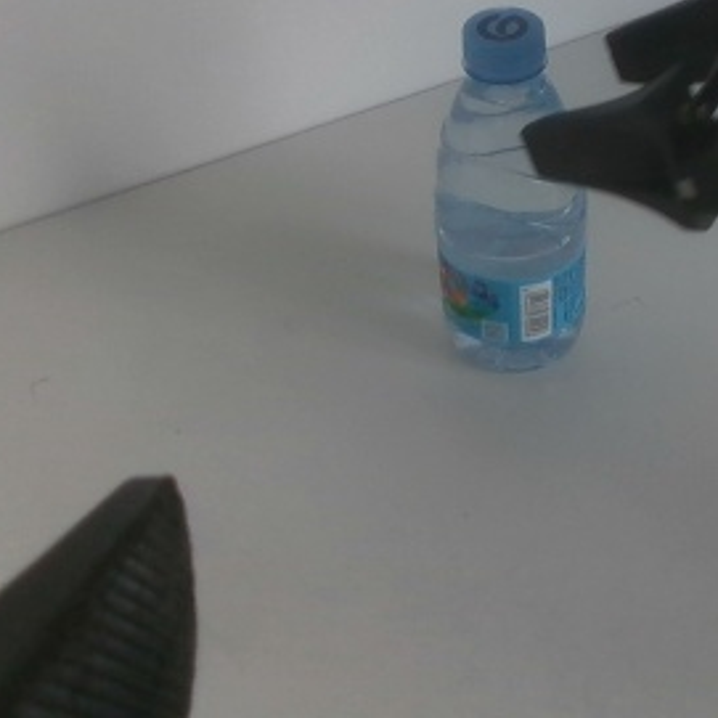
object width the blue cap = 30 mm
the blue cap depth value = 455 mm
